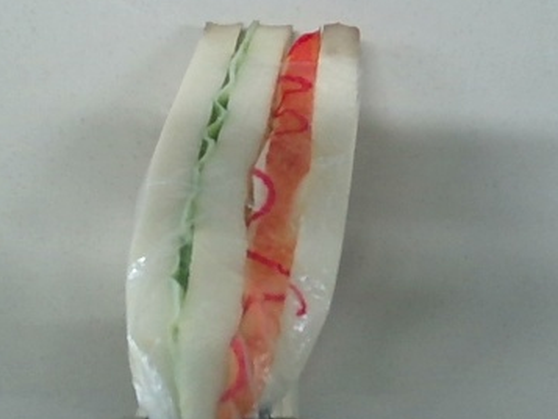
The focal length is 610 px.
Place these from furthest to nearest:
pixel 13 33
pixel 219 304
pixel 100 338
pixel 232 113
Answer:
pixel 100 338 > pixel 13 33 > pixel 232 113 > pixel 219 304

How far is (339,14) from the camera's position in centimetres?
19.1

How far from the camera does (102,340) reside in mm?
222

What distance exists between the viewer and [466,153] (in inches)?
8.12

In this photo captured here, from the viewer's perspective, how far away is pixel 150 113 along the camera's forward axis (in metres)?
0.198

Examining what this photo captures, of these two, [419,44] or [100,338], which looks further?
[100,338]

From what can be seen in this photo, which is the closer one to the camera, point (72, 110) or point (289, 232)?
point (289, 232)

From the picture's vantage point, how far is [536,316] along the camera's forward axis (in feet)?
0.740

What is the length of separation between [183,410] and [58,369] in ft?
0.406

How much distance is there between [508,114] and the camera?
0.665ft

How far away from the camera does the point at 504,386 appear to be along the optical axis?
23.4 centimetres

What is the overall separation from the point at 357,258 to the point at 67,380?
0.384 feet

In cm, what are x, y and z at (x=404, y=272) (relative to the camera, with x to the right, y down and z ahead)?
(4.5, 2.3, 21.8)

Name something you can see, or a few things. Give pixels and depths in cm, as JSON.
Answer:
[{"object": "pale slices", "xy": [244, 236], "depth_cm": 13.9}]

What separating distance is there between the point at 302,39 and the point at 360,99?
2.9 cm

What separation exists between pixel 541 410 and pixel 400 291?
3.05 inches

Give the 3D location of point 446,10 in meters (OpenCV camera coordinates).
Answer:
(0.053, -0.063, 0.192)

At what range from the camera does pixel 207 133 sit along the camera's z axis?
0.160m
